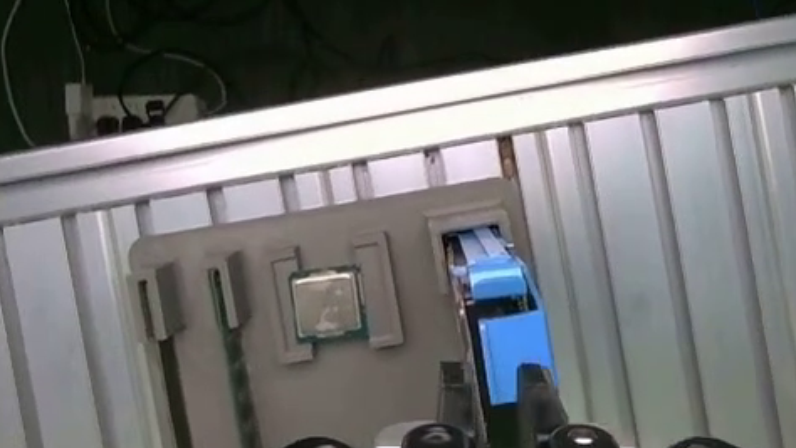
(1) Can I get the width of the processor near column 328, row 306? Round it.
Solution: 4 centimetres
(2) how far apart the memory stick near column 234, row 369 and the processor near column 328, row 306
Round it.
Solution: 6 centimetres
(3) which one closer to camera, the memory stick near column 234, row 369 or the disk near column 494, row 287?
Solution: the disk
